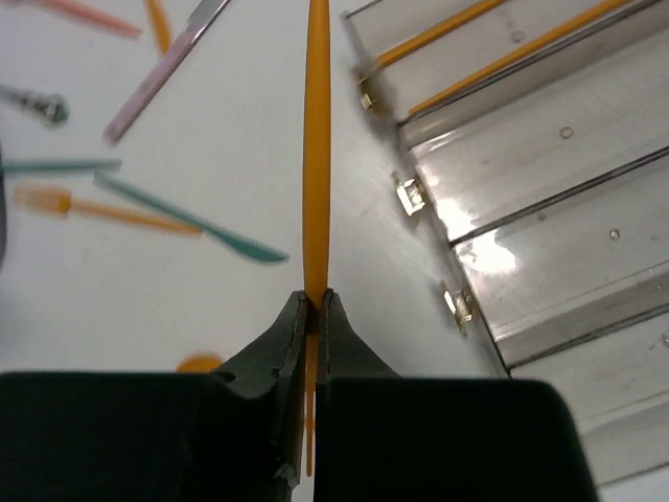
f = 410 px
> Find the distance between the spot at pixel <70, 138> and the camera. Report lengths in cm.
36.7 cm
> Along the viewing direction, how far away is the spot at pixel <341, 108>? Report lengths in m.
0.320 m
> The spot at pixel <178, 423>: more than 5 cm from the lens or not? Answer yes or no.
no
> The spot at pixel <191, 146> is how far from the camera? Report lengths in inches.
13.5 in
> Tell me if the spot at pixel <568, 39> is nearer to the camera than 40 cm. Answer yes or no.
yes
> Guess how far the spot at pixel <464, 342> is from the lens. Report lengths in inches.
11.7 in
